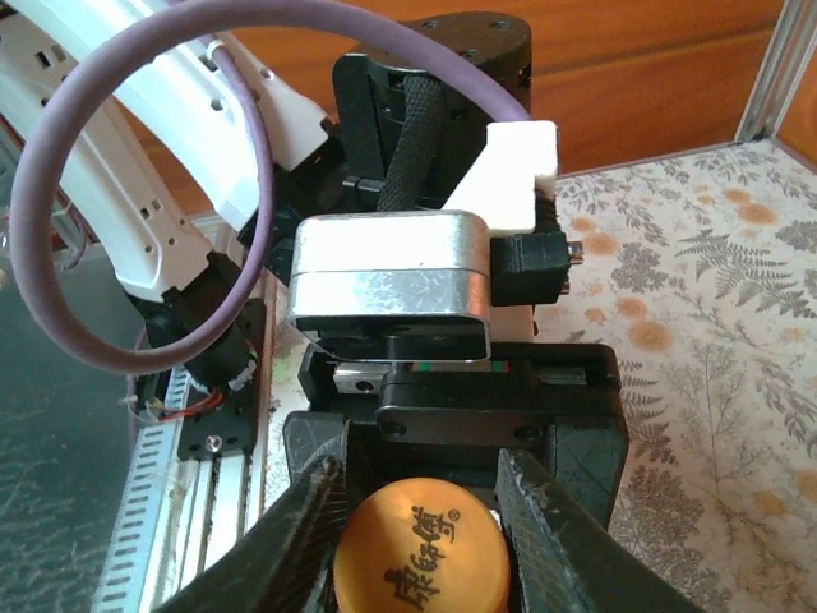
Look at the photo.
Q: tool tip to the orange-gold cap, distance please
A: 0.018m.
